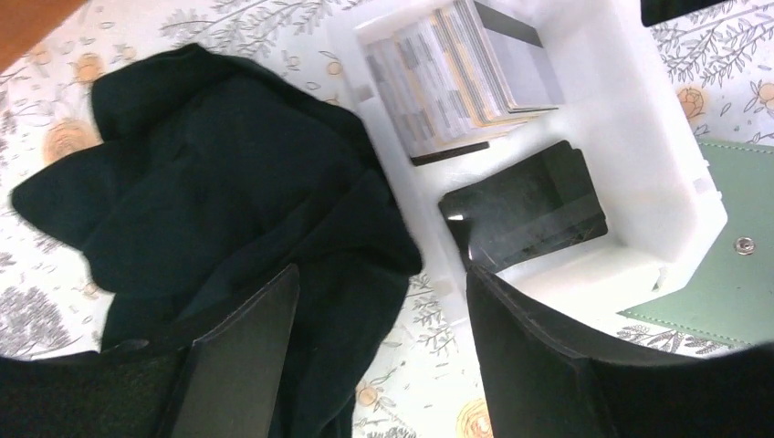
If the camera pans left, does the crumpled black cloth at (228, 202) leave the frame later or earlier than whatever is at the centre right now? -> later
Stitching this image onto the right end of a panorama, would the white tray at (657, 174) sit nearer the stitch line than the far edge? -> no
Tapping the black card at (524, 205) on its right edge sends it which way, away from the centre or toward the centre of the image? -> toward the centre
